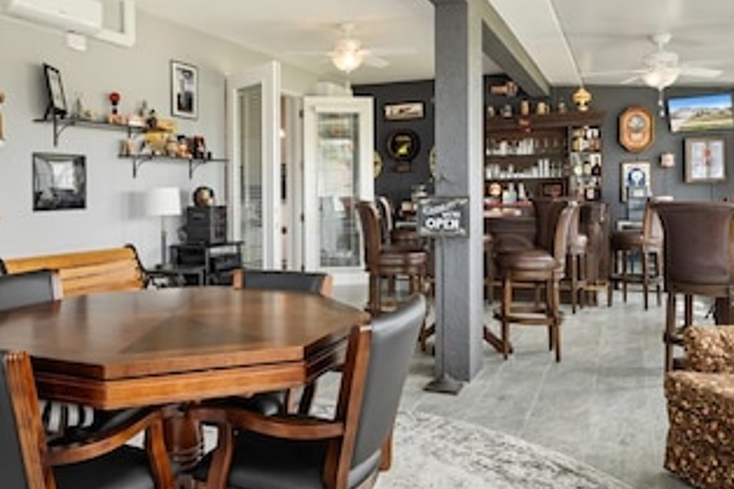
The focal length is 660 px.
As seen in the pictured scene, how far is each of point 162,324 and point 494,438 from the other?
1947 millimetres

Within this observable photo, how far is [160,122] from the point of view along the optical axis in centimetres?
526

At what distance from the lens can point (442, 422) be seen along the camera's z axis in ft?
12.0

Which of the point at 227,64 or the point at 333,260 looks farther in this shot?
the point at 333,260

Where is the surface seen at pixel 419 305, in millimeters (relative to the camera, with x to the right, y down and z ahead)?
(146, 169, 1983)

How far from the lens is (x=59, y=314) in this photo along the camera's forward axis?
2315 millimetres

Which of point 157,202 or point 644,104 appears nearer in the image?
point 157,202

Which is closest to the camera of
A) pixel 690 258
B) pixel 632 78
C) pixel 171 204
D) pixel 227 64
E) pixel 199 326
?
pixel 199 326

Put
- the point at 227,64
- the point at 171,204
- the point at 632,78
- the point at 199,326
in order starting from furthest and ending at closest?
the point at 632,78 > the point at 227,64 > the point at 171,204 > the point at 199,326

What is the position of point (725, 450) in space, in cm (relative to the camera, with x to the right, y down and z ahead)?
(136, 77, 275)

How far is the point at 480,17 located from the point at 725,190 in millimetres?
6148

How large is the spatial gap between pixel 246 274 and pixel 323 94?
5.69 meters

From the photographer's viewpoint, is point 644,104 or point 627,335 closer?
point 627,335

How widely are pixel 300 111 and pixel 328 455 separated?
642cm

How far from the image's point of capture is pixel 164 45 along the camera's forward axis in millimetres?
5430

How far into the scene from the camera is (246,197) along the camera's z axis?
644cm

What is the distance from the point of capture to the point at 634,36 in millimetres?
6151

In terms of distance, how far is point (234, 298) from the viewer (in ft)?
8.60

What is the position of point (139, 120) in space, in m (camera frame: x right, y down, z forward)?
(-1.83, -1.00, 5.07)

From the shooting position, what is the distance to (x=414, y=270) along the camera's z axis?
5.39 meters

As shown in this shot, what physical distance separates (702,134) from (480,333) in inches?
244

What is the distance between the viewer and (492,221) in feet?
20.5

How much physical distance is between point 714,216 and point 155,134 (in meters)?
3.95
